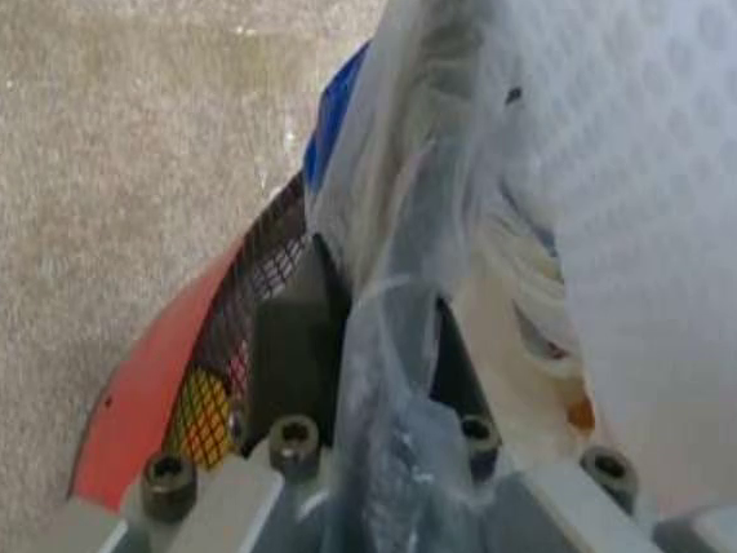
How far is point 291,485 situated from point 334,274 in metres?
0.042

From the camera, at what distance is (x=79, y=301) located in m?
0.351

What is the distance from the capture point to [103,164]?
0.386 metres

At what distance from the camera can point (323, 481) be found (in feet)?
0.314

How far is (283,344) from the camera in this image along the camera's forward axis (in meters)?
0.113

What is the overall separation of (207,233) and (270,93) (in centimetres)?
12.3

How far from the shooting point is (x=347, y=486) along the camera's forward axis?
0.095 m

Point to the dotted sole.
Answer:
(726, 147)

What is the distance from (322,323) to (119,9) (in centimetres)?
38.2

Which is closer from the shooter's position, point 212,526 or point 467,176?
point 212,526

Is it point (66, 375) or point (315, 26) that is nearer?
point (66, 375)

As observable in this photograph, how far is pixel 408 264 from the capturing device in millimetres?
112

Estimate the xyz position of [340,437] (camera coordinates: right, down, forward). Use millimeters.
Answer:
(-5, 19, 99)

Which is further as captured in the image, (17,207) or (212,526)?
(17,207)

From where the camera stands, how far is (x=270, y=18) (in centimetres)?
53.0

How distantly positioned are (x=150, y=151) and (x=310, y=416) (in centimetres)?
34.7

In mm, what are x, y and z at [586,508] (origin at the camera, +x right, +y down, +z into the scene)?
(27, 22, 84)

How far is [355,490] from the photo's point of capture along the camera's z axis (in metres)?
0.094
